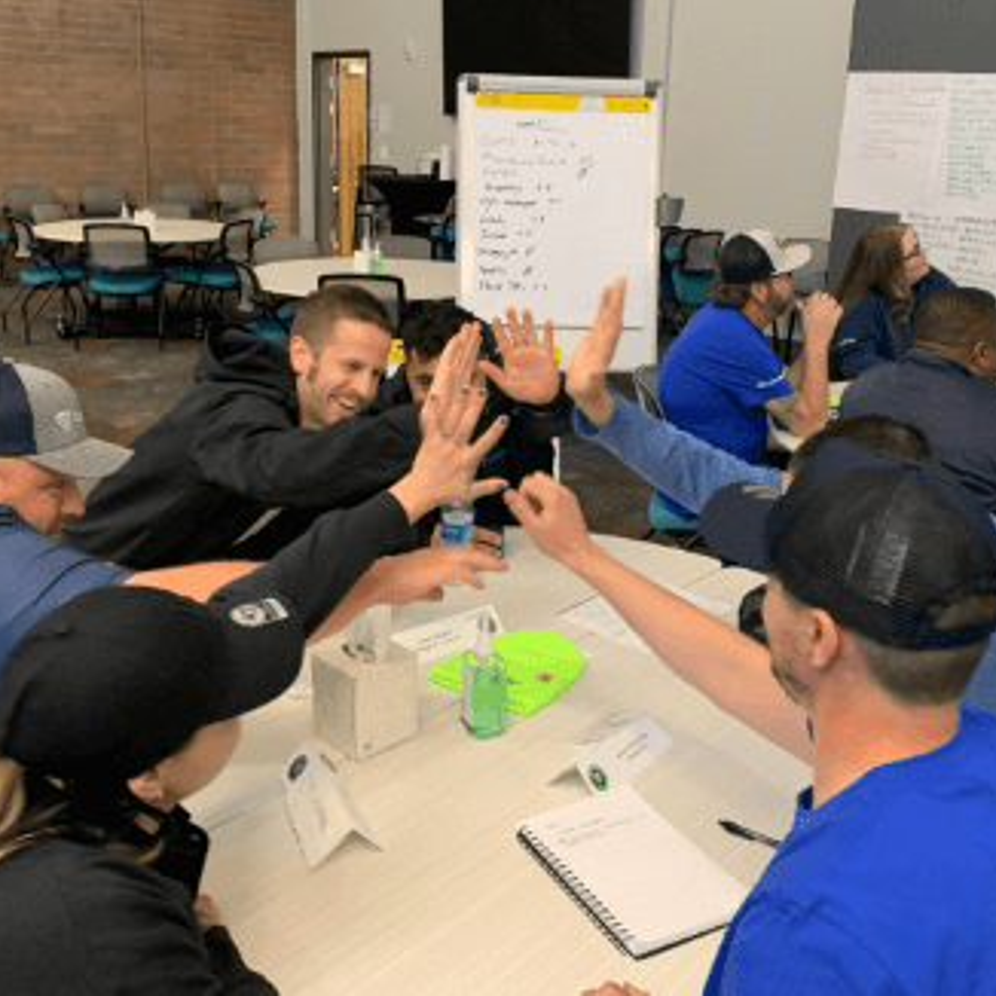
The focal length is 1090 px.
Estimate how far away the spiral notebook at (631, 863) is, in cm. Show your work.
Opposite edges: (569, 803), (702, 936)
Physical size across the view ≈ 25.0 cm
Size in the image = sqrt((702 - 569)^2 + (936 - 803)^2) = 188 px
Distance from the camera = focal length * physical size / size in the image = 1090 * 25.0 / 188 = 144.9 cm
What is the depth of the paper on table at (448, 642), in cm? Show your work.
Opposite edges: (396, 645), (497, 613)
Physical size across the view ≈ 20.3 cm
Size in the image = sqrt((497 - 396)^2 + (645 - 613)^2) = 106 px
Distance from the camera = focal length * physical size / size in the image = 1090 * 20.3 / 106 = 208.7 cm
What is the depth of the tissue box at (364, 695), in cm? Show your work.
Opposite edges: (358, 659), (358, 761)
Physical size across the view ≈ 16.2 cm
Size in the image = 761 - 659 = 102 px
Distance from the camera = focal length * physical size / size in the image = 1090 * 16.2 / 102 = 173.1 cm
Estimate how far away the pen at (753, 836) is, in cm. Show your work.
Opposite edges: (718, 822), (779, 846)
Physical size across the view ≈ 9.2 cm
Size in the image = sqrt((779 - 718)^2 + (846 - 822)^2) = 66 px
Distance from the camera = focal length * physical size / size in the image = 1090 * 9.2 / 66 = 151.9 cm
